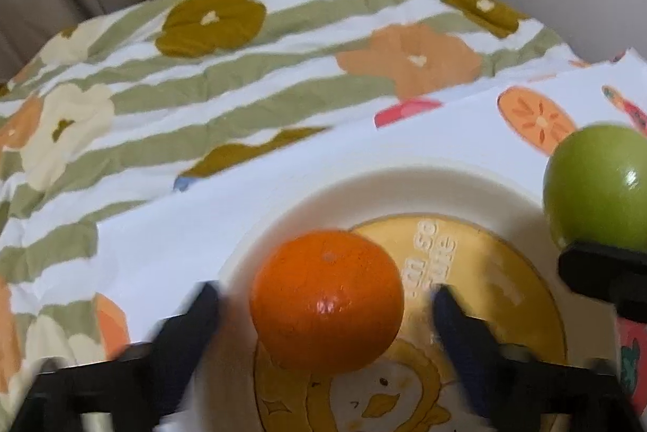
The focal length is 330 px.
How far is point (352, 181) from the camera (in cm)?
15.7
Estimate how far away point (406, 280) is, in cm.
15.6
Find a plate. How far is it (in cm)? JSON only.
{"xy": [276, 216], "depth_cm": 14.5}
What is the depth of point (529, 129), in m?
0.22
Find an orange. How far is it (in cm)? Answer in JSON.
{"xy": [326, 300], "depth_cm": 10.6}
